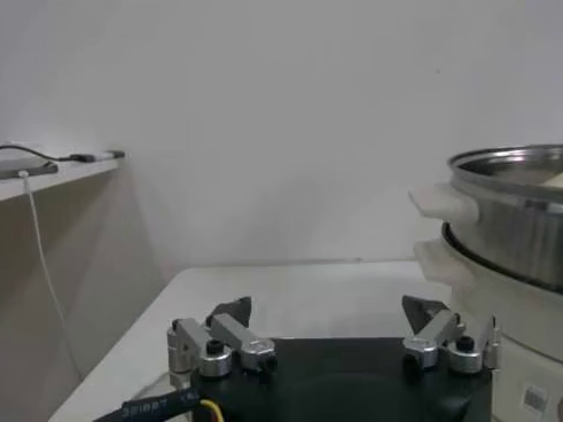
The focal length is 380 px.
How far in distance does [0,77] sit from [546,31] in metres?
0.906

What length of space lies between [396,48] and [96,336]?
789mm

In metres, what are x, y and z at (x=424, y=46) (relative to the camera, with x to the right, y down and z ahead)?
(0.228, -0.260, 0.582)

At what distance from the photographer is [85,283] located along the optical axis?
76.6 centimetres

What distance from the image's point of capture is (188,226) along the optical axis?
71.0 centimetres

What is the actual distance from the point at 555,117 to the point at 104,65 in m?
0.753

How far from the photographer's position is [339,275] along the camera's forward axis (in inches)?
24.96

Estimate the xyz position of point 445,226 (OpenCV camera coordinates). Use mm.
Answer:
(172, 16, 383)

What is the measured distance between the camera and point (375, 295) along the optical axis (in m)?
0.559

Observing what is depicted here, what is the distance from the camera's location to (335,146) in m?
0.639

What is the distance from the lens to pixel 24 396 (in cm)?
85.8

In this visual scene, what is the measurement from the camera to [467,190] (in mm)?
305

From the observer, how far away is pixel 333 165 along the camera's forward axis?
64.9 centimetres

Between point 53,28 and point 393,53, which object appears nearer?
point 393,53

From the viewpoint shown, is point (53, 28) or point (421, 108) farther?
point (53, 28)

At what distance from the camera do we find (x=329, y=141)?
2.097 feet

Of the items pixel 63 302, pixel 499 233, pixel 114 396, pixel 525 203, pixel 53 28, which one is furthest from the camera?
pixel 63 302

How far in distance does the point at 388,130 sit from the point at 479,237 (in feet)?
1.178

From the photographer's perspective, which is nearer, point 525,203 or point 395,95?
point 525,203

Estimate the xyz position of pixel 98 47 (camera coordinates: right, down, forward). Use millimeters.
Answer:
(-305, -272, 650)

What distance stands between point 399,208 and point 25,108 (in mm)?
681

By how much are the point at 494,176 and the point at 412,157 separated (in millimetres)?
211

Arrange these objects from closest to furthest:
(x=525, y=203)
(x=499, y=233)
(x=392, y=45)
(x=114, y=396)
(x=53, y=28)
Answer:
(x=525, y=203), (x=499, y=233), (x=114, y=396), (x=392, y=45), (x=53, y=28)
